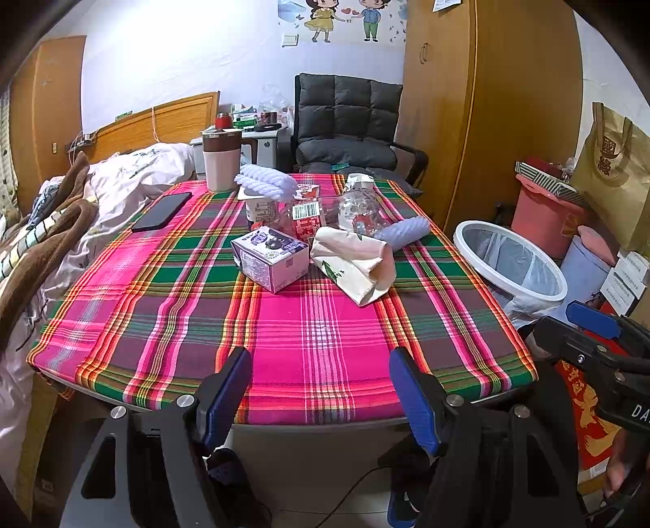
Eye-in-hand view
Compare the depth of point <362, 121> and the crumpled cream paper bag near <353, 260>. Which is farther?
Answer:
point <362, 121>
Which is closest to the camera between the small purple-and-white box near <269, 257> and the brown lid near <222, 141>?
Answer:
the small purple-and-white box
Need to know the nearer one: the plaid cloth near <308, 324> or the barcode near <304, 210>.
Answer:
the plaid cloth
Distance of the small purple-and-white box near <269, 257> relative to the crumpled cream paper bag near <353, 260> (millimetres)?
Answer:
83 millimeters
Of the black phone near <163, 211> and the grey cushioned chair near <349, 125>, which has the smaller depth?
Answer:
the black phone
